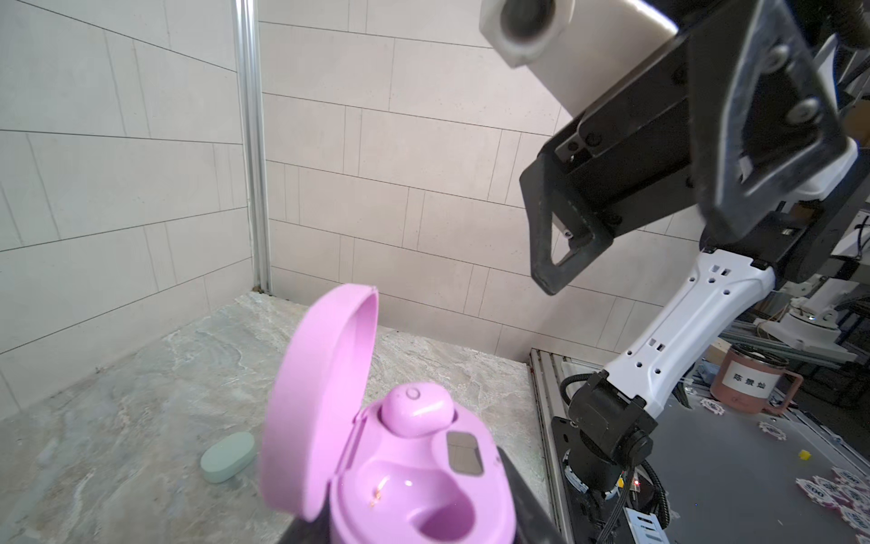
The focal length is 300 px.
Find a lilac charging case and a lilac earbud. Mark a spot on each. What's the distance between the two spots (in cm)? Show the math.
Lilac charging case: at (412, 478), depth: about 7.0 cm
Lilac earbud: at (418, 405), depth: about 8.3 cm
Offset in the image plane: about 1.1 cm
Depth offset = 8.3 - 7.0 = 1.3 cm
Straight-line distance = sqrt(offset in the image plane^2 + depth offset^2) = sqrt(1.1^2 + 1.3^2) = 1.7 cm
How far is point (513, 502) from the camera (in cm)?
6.6
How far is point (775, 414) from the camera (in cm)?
63.7
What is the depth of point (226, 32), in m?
0.591
